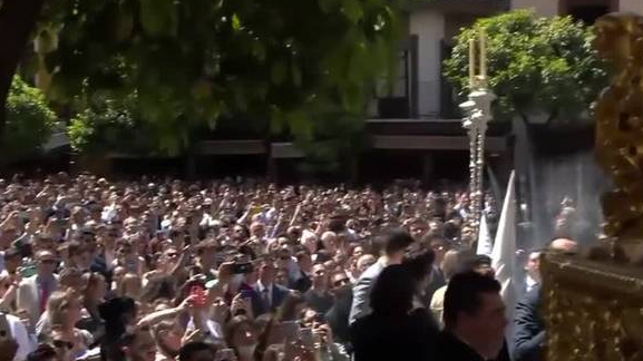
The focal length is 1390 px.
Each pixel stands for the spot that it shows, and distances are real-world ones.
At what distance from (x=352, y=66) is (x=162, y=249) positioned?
10.7 meters

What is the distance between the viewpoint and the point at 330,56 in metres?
4.42

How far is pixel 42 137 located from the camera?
115 ft

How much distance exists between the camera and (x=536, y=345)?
5.89 m

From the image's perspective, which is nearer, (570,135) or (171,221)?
(570,135)

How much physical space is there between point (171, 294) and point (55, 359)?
5.26 metres

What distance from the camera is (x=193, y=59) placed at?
15.0 ft

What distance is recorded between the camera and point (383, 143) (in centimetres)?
3910

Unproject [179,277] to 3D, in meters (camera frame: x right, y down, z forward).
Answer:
(-1.17, 0.81, 11.48)

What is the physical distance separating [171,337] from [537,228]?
21.5 feet

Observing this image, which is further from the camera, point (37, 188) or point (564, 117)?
point (564, 117)

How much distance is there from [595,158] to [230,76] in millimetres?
1903

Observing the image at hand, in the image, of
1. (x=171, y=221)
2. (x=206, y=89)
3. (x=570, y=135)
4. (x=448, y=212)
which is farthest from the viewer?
(x=448, y=212)

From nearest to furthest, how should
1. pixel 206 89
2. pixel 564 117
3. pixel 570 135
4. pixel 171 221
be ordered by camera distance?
pixel 206 89, pixel 570 135, pixel 171 221, pixel 564 117

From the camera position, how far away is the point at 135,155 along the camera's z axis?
38.4 m

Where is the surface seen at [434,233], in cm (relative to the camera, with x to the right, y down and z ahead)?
(112, 53, 1386)

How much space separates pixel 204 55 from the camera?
4599mm

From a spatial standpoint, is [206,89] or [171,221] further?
[171,221]

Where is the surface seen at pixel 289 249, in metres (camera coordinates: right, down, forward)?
(-0.32, 0.69, 13.96)

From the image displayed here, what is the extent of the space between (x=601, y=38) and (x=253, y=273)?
851 centimetres

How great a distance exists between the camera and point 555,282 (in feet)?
9.51

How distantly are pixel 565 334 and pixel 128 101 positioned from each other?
8.92 ft

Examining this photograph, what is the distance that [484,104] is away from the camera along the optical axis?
14.5 m
